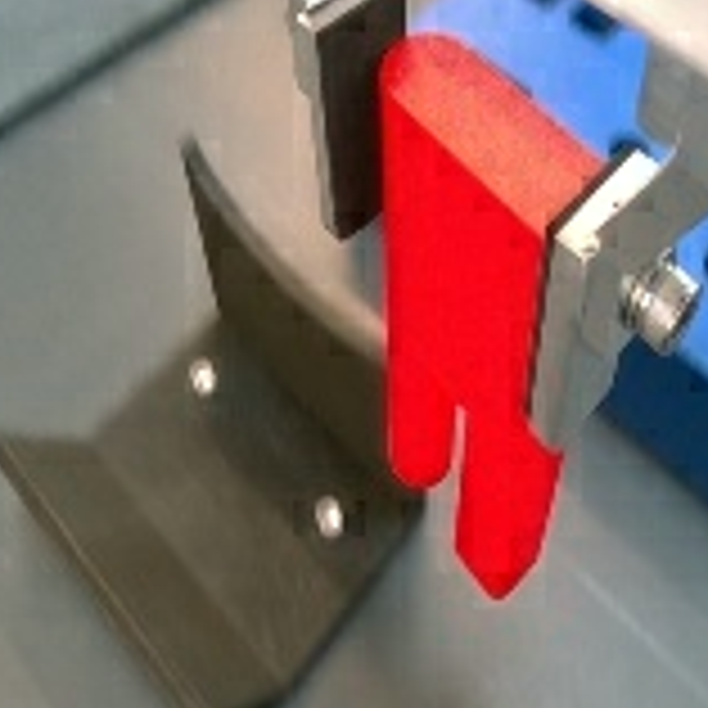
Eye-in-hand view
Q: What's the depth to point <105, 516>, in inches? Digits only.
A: 10.3
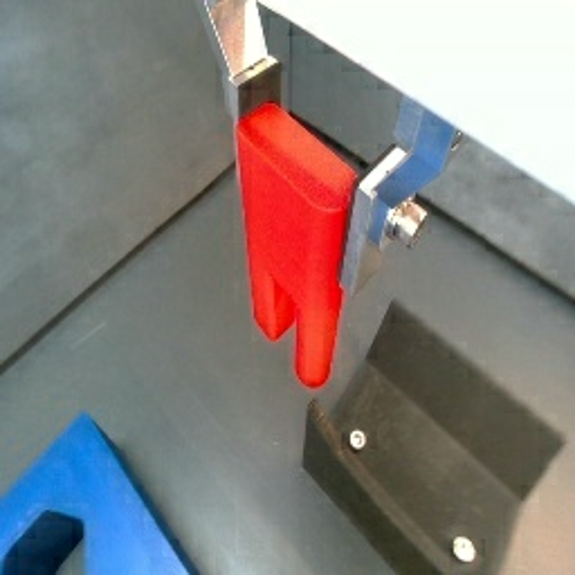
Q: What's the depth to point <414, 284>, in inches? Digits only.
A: 12.1
